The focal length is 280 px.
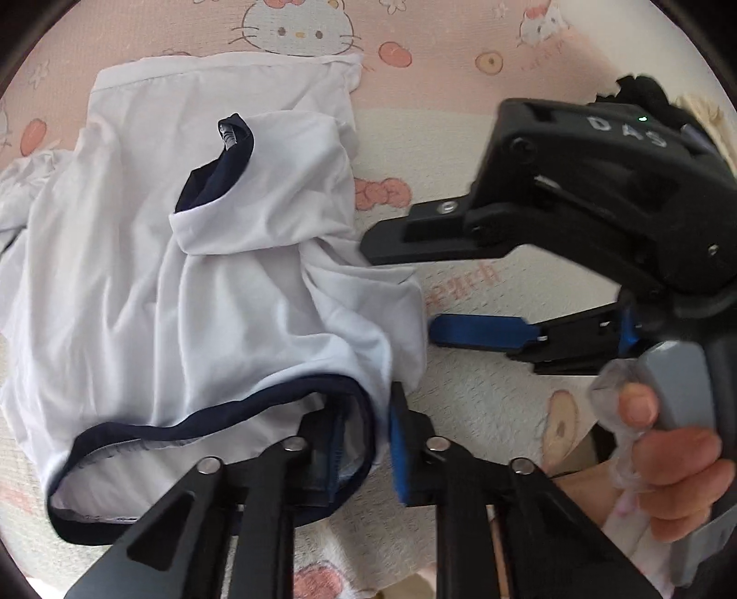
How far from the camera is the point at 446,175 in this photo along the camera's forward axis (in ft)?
0.750

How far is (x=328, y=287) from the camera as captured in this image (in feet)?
0.393

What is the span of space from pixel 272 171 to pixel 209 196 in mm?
33

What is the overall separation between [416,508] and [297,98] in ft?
1.090

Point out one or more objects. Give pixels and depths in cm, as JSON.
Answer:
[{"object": "Hello Kitty blanket", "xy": [461, 138], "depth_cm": 27.1}, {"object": "crumpled white garment", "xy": [207, 300], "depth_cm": 10.5}]

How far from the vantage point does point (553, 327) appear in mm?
136

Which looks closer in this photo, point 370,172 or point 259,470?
point 259,470

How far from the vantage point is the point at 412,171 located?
0.218 m

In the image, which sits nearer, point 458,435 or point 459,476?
point 459,476

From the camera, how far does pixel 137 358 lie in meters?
0.094

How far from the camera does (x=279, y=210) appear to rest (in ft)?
0.382

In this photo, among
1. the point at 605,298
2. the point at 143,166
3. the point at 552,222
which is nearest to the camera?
the point at 552,222

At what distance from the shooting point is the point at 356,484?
10.2cm

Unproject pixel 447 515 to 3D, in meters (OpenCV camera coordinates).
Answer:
(0.020, 0.048, 0.052)

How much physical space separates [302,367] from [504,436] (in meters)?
0.131

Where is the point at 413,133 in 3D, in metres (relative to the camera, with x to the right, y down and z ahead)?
(0.051, -0.187, 0.249)

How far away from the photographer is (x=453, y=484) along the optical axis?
0.062 m

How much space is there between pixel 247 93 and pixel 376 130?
0.145 meters
